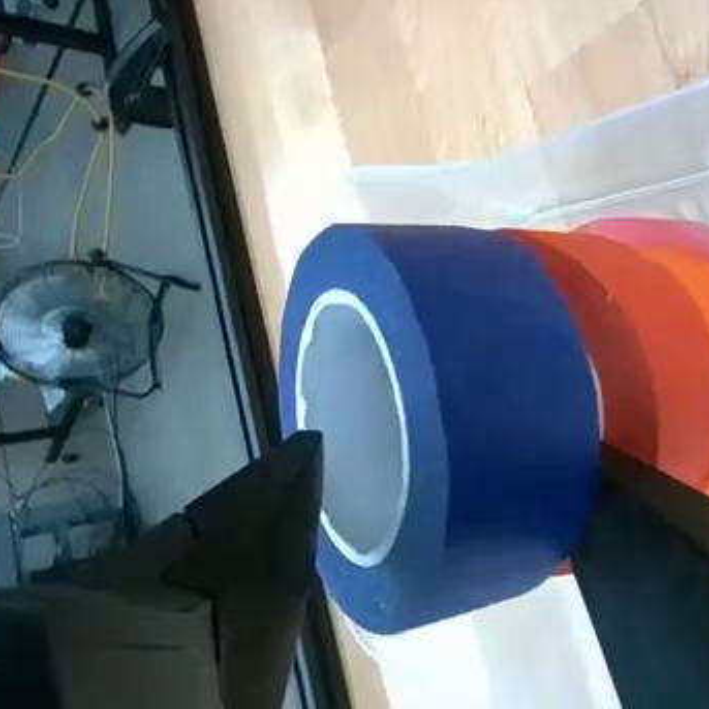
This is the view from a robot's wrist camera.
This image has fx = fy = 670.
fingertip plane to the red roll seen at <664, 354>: 0.5cm
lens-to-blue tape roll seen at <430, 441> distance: 8.3cm
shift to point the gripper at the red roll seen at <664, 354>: right 3.7cm, up 1.7cm
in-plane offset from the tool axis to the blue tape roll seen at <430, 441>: left 0.3cm, up 1.6cm
